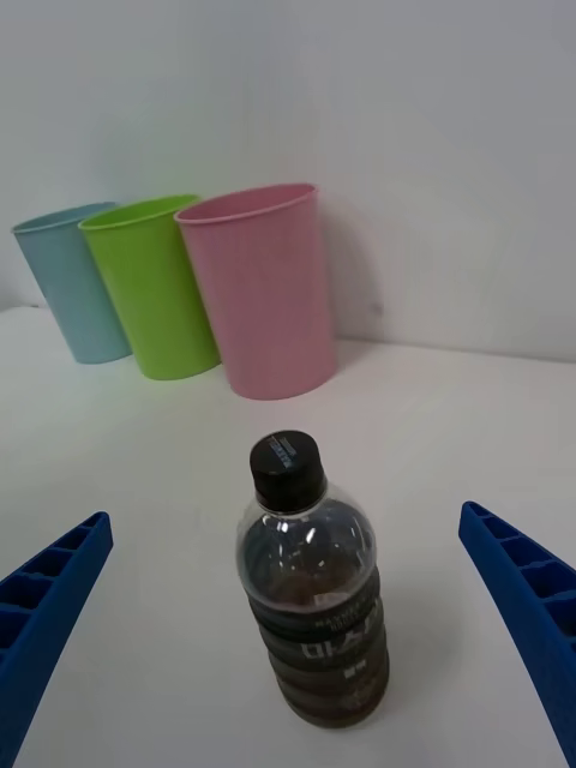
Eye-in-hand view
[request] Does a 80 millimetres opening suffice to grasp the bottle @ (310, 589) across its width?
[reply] Yep.
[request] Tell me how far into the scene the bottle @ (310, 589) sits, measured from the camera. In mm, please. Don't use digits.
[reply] Two hundred five millimetres.
